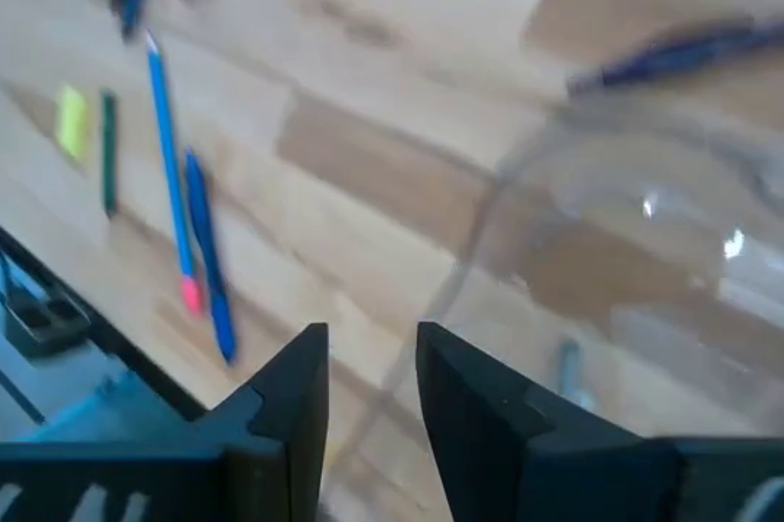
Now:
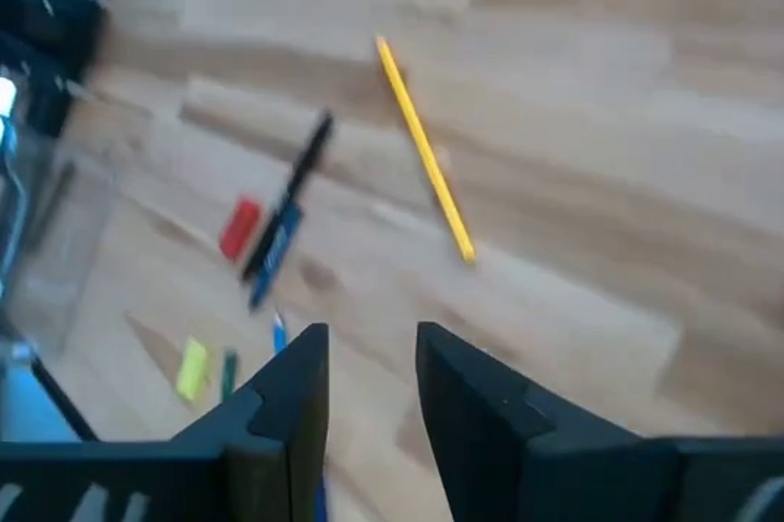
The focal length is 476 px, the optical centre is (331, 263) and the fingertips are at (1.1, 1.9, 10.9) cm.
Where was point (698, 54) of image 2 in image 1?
out of view
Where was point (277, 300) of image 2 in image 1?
[149, 22]
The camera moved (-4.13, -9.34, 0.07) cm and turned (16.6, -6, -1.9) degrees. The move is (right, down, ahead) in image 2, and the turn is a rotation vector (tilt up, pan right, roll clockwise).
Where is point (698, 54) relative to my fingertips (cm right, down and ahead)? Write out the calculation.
Match in image 1: out of view, so can't triangulate
Depth by eye ≈ 22.7 cm
Right of the camera ≈ 17.7 cm
Down from the camera ≈ -10.1 cm
Offset = (right, down, depth) - fingertips = (17.7, -10.1, 22.7) - (1.1, 1.9, 10.9) = (16.6, -12.0, 11.8) cm
If I closed now, would that point be between the fingertips? no
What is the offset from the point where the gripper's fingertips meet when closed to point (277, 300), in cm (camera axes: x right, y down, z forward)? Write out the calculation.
Match in image 1: (149, 22)
Lens distortion: small
Corrected for the turn = (149, 22) rotated by (-16.6, 6, 1.9) degrees = (223, 177)
Disparity in y = 177 - 300 = -123 px
Pixels from centre = 177 - 263 = -86 px
Depth = (focal length * move down - pixels from centre * move ahead) / disparity = (476 * (-9.34) - (-86) * 0.07) / (-123) = (-4445.84 - (-6.02)) / (-123) = -4439.82 / (-123) = 36.1 cm
Right of the camera = (x - centre x) * depth / focal length = (277 - 331) * 36.1 / 476 = -4.1 cm
Down from the camera = (y - centre y) * depth / focal length = (300 - 263) * 36.1 / 476 = 2.8 cm
Offset = (right, down, depth) - fingertips = (-4.1, 2.8, 36.1) - (1.1, 1.9, 10.9) = (-5.2, 0.9, 25.2) cm
If I closed now, would that point be between the fingertips? no
